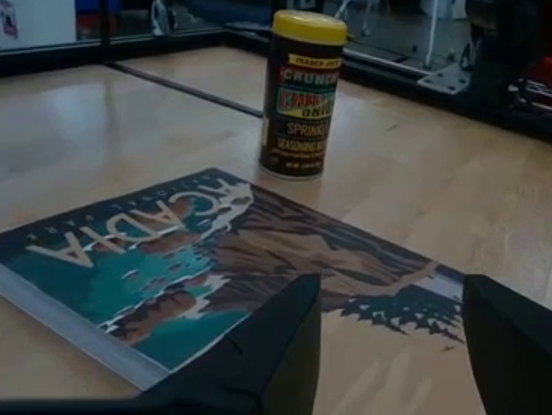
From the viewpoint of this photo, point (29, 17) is 263.5 centimeters away.
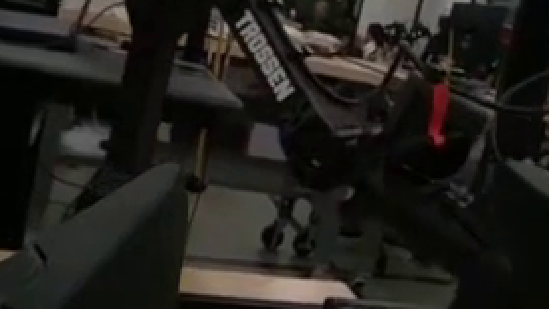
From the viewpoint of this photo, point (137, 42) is 65.1 centimeters away.
